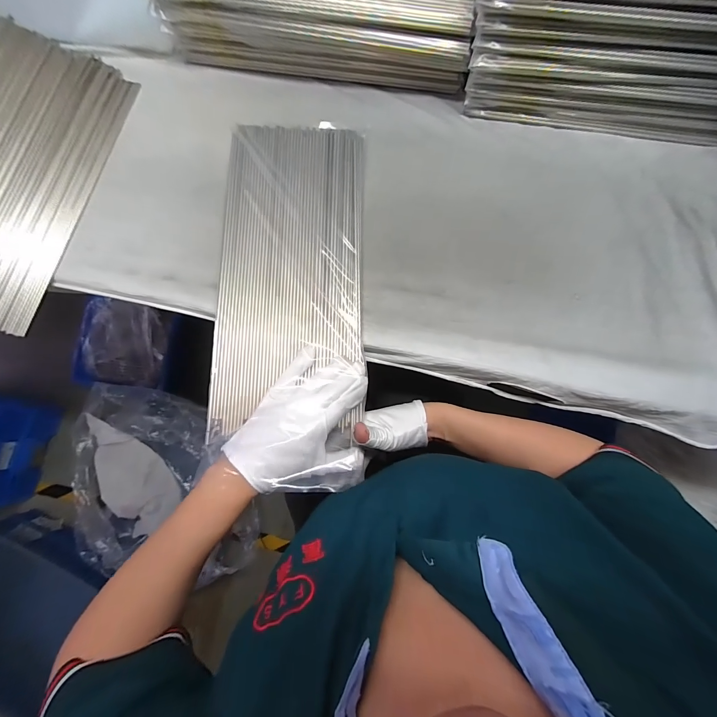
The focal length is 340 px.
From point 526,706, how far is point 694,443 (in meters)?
0.387

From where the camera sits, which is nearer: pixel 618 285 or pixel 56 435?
pixel 618 285

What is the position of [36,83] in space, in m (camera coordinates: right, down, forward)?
(-0.429, -0.368, 0.467)

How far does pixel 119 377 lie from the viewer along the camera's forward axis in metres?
1.066

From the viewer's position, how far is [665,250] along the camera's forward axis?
0.391 meters

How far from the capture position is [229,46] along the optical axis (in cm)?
45.5

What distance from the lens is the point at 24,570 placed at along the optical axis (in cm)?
89.5

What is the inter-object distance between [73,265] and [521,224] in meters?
0.562

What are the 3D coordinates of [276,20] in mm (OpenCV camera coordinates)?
(-100, -418, 422)

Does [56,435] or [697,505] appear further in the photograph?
[56,435]

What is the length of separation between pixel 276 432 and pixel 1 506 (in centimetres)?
116.0

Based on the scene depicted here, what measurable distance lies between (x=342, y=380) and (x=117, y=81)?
53.6 centimetres

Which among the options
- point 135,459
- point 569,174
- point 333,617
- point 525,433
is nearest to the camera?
point 333,617

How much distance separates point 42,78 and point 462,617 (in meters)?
0.766

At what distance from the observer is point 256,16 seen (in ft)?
1.366

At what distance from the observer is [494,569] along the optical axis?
7.43 inches

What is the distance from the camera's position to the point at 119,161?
47.4cm

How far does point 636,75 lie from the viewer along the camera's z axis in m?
0.380

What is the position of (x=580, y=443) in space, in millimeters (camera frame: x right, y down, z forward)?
(229, 87, 339)

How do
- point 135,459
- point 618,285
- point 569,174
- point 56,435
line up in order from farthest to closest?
1. point 56,435
2. point 135,459
3. point 569,174
4. point 618,285

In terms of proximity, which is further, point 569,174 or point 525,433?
point 569,174

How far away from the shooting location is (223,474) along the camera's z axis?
328mm

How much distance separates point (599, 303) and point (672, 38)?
0.915 feet
